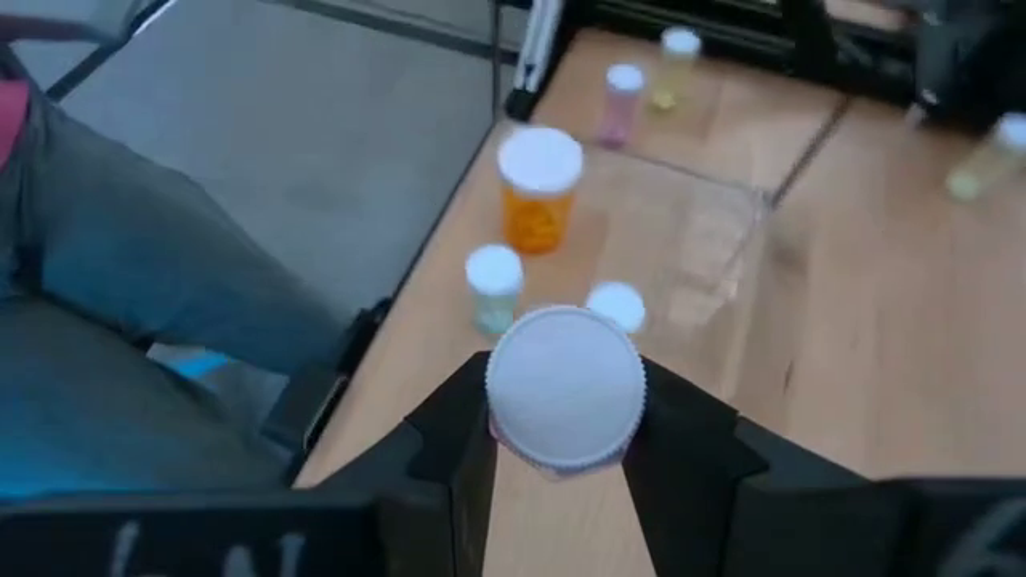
For the white cap at (565,388) and the orange bottle at (541,189) to be equally far from the camera by moving only the white cap at (565,388), should the white cap at (565,388) go toward the camera or away from the camera?
Options: away from the camera | toward the camera
away from the camera
Taking image rows numbered from the bottom, is the row of the white cap at (565,388) minus the row of the orange bottle at (541,189) negative or positive?
Options: positive | negative
negative
If y coordinates were measured upward from the bottom edge of the photo, which of the white cap at (565,388) or the orange bottle at (541,189) would have the larger y?
Options: the orange bottle | the white cap
the orange bottle
In the OpenGL convention, where the camera looks down the negative z axis, which object has the more negative z value, the orange bottle at (541,189) or the white cap at (565,388)?
Options: the white cap | the orange bottle
the orange bottle
